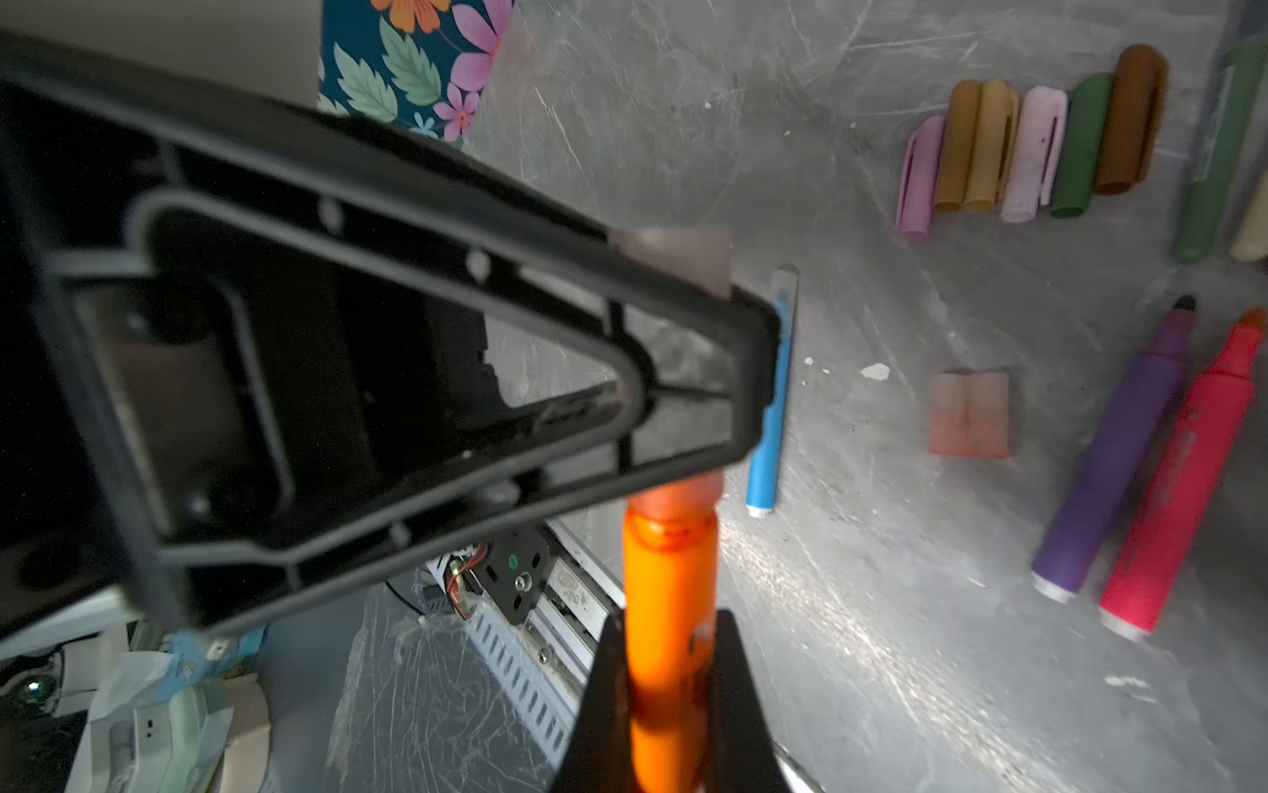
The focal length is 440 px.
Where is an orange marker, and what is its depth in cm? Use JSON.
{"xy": [671, 519], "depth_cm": 6.1}
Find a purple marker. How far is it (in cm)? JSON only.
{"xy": [1151, 384], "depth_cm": 17.2}
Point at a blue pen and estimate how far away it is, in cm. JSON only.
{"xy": [763, 469], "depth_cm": 25.0}
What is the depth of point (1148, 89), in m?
0.186
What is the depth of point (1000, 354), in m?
0.210
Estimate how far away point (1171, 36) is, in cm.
19.2
